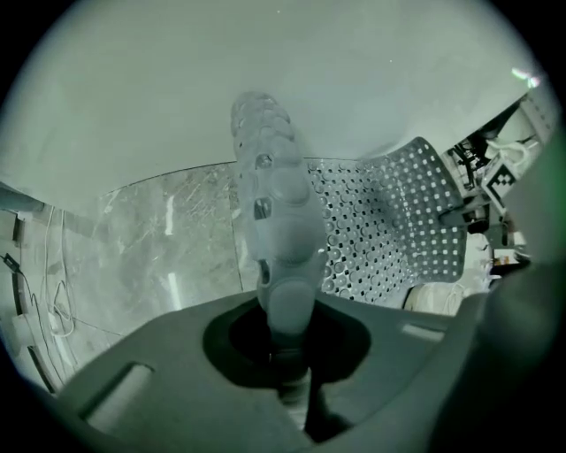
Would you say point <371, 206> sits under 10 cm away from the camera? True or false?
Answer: False.
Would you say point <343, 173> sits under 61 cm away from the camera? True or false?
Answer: True.
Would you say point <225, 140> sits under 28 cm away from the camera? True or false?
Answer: True.
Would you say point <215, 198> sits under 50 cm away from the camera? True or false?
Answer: True.
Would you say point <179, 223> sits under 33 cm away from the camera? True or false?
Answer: True.
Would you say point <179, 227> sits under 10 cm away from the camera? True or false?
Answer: False.
